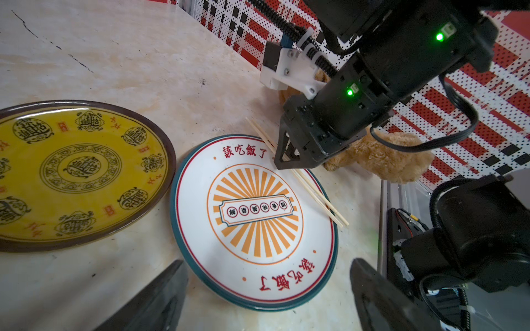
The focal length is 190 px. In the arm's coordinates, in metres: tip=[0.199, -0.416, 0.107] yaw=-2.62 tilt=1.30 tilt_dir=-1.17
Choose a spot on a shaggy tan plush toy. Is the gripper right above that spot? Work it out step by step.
Shaggy tan plush toy: pixel (398, 167)
Where the gripper would land: (228, 303)
Error right in the picture ≈ 0.199 m
Error up in the picture ≈ 0.151 m
Picture right, in the arm's axes = (cos(yaw), sin(yaw)) = (cos(-2.62), sin(-2.62)) = (-0.867, -0.498)
Picture up, in the arm's axes = (-sin(yaw), cos(yaw)) = (0.498, -0.867)
Move = error right × picture right + error up × picture up = 0.199 × (-0.867, -0.498) + 0.151 × (0.498, -0.867) = (-0.097, -0.230) m
New position = tip + move = (0.199, -0.416) + (-0.097, -0.230) = (0.102, -0.646) m
Length of the move = √((-0.097)² + (-0.230)²) = 0.250 m
Lined up (within 0.02 m)? 0.250 ≥ 0.02, so no
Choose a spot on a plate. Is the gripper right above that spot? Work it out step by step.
Plate: pixel (254, 231)
Where the gripper would land: (228, 303)
Error right in the picture ≈ 0.024 m
Error up in the picture ≈ 0.067 m
Picture right, in the arm's axes = (cos(yaw), sin(yaw)) = (cos(-2.62), sin(-2.62)) = (-0.867, -0.498)
Picture up, in the arm's axes = (-sin(yaw), cos(yaw)) = (0.498, -0.867)
Move = error right × picture right + error up × picture up = 0.024 × (-0.867, -0.498) + 0.067 × (0.498, -0.867) = (0.013, -0.070) m
New position = tip + move = (0.199, -0.416) + (0.013, -0.070) = (0.212, -0.486) m
Length of the move = √(0.013² + (-0.070)²) = 0.071 m
Lined up (within 0.02 m)? 0.071 ≥ 0.02, so no
